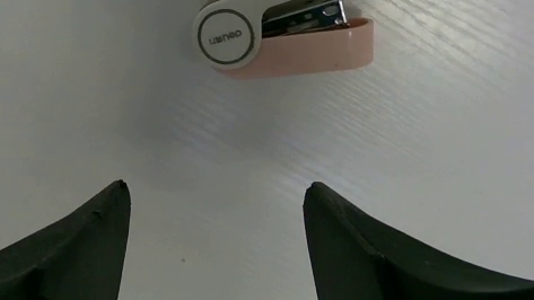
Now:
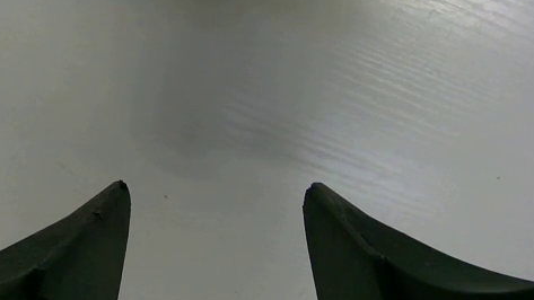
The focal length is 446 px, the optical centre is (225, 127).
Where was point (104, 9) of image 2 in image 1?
[159, 76]
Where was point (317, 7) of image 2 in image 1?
[382, 114]
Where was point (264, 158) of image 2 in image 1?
[294, 241]
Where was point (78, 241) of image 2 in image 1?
on the gripper
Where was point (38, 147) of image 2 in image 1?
[56, 194]
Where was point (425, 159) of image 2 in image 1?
hidden
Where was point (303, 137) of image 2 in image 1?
hidden
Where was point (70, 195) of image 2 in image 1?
hidden
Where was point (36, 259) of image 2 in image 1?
on the gripper
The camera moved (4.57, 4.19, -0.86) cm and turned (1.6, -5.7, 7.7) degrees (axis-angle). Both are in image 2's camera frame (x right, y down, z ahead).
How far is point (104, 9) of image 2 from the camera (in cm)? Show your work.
Same point in image 1: (159, 76)
Lens distortion: small
With the camera's turn undone = (159, 76) rotated by (-1.6, 5.7, -7.7) degrees = (199, 95)
Disparity in x = 199 - 104 = 95 px
Pixels from centre = 199 - 225 = -26 px
Depth = (focal length * move right - pixels from centre * move ahead) / disparity = (446 * 4.57 - (-26) * (-0.86)) / 95 = (2038.22 - 22.36) / 95 = 2015.86 / 95 = 21.2 cm
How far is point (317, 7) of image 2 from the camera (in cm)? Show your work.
Same point in image 1: (382, 114)
Lens distortion: small
With the camera's turn undone = (382, 114) rotated by (-1.6, 5.7, -7.7) degrees = (431, 101)
Disparity in x = 431 - 317 = 114 px
Pixels from centre = 431 - 225 = 206 px
Depth = (focal length * move right - pixels from centre * move ahead) / disparity = (446 * 4.57 - 206 * (-0.86)) / 114 = (2038.22 - (-177.16)) / 114 = 2215.38 / 114 = 19.4 cm
